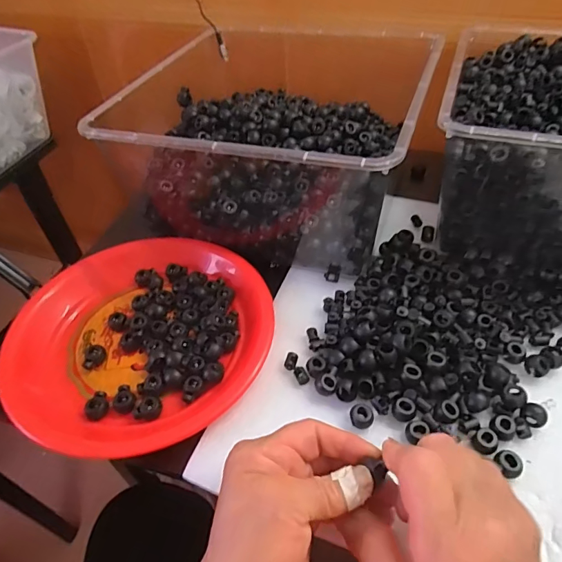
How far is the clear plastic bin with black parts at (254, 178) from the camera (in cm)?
50.0
